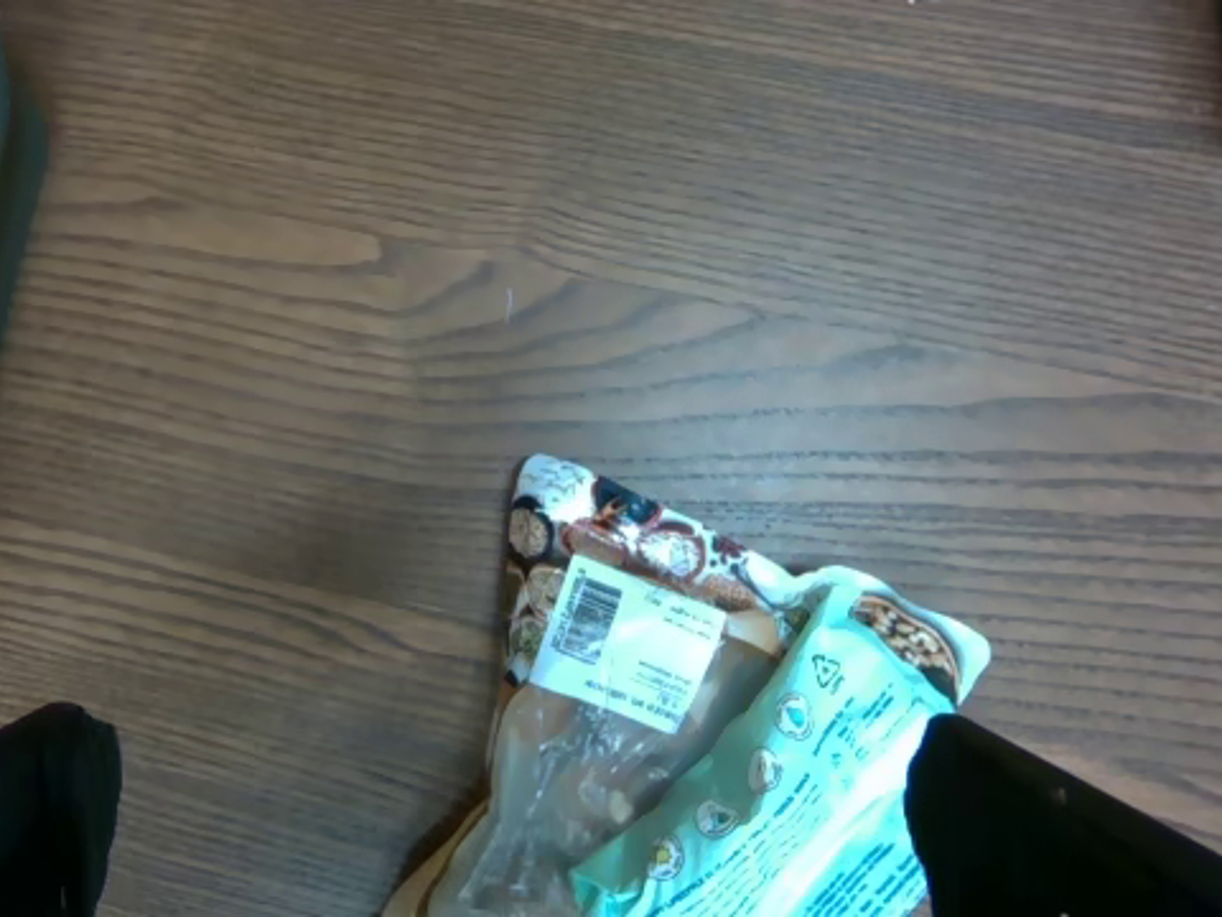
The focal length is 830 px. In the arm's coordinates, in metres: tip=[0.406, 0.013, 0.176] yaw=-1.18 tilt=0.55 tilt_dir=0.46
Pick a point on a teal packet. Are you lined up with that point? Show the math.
Teal packet: at (772, 831)
Where the gripper would land: (520, 623)
Gap right in the image ≈ 0.068 m
Gap up in the image ≈ -0.052 m
Image right, in the arm's axes = (cos(yaw), sin(yaw)) = (cos(-1.18), sin(-1.18)) = (0.381, -0.925)
Image up, in the arm's axes = (-sin(yaw), cos(yaw)) = (0.925, 0.381)
Move = gap right × image right + gap up × image up = 0.068 × (0.381, -0.925) + (-0.052) × (0.925, 0.381) = (-0.022, -0.083) m
Goal = tip + move = (0.406, 0.013) + (-0.022, -0.083) = (0.384, -0.070) m
Length of the move = √((-0.022)² + (-0.083)²) = 0.086 m
Lined up (within 0.02 m)? 0.086 ≥ 0.02, so no
